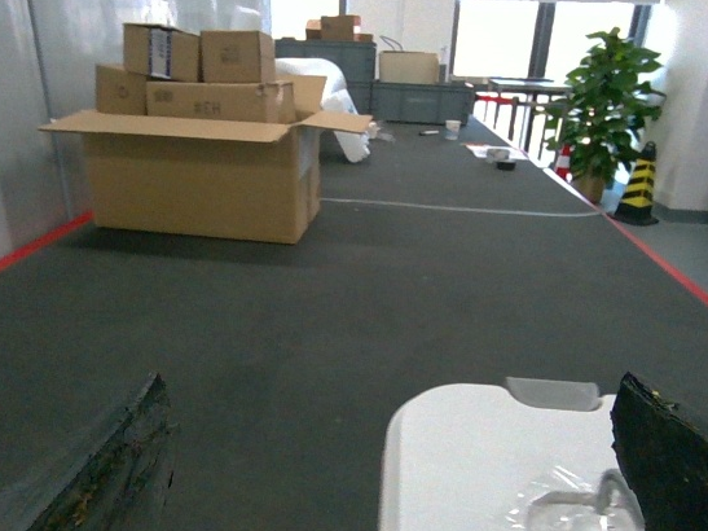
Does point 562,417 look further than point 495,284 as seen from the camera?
No

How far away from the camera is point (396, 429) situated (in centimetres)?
33.8

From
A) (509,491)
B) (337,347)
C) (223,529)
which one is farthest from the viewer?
(337,347)

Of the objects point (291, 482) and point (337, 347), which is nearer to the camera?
point (291, 482)

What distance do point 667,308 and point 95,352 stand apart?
2.995ft

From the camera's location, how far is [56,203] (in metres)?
1.167

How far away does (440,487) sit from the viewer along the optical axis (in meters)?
0.296

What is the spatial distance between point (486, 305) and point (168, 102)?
743mm

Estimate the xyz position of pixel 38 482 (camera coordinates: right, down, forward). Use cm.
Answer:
(-4.2, 2.9, 6.8)

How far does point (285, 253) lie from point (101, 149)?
0.440 metres

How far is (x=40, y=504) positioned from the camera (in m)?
0.064

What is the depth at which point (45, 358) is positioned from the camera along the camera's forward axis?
68.7 centimetres

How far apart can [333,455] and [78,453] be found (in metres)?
0.497

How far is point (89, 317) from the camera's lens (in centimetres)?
79.3

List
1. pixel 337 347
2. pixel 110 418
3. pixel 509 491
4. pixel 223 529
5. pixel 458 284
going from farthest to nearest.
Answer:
pixel 458 284 > pixel 337 347 > pixel 223 529 > pixel 509 491 > pixel 110 418

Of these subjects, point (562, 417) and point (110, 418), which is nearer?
point (110, 418)

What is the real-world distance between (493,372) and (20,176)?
98.1cm

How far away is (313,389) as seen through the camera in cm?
64.7

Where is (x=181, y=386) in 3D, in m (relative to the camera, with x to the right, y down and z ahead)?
(-0.213, 0.150, 0.640)

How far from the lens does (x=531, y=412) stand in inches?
13.91

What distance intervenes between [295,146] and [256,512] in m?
0.736

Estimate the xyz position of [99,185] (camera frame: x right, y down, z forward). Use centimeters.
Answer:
(-54.6, -17.1, 111.3)

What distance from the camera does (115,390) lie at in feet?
2.066
